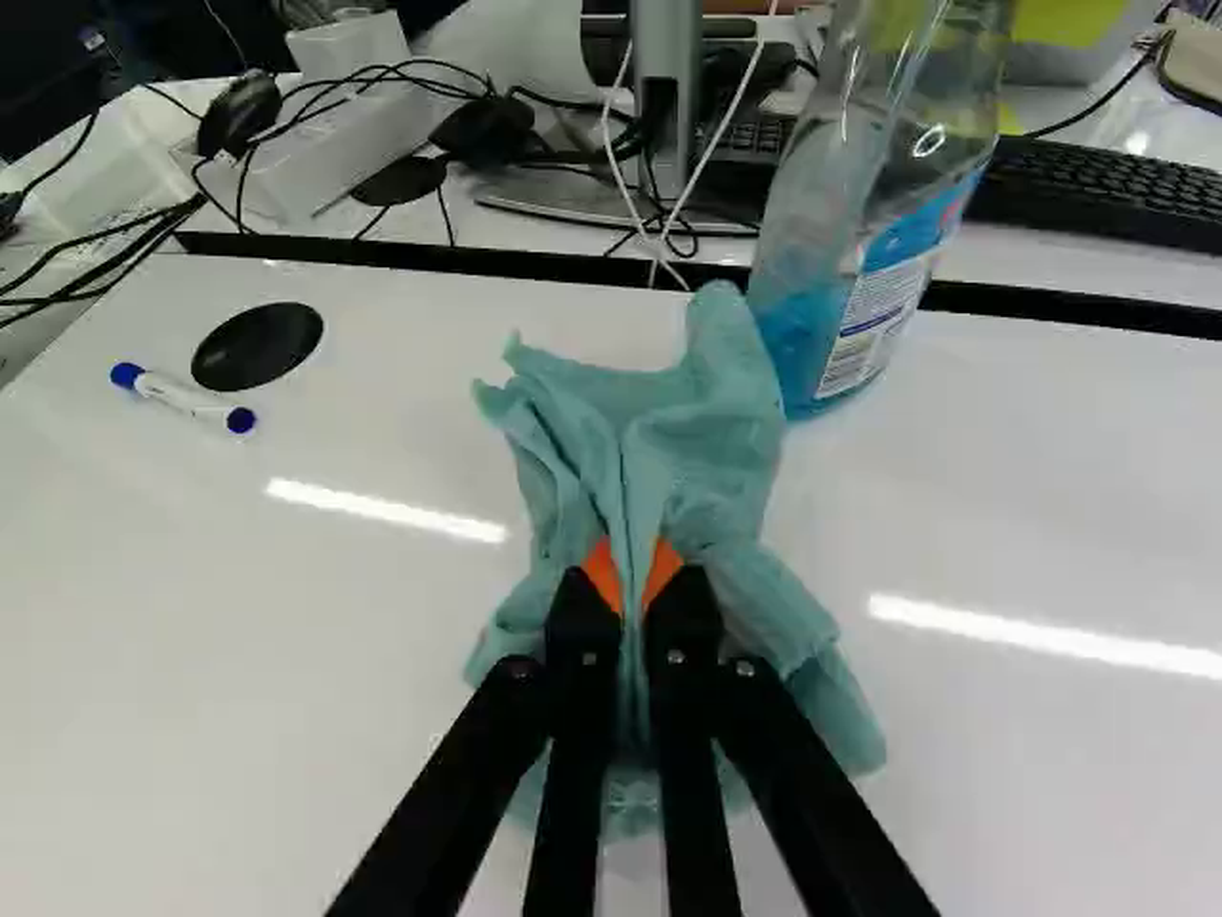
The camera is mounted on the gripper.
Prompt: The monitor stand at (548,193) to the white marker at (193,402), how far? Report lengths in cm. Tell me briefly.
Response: roughly 29.9 cm

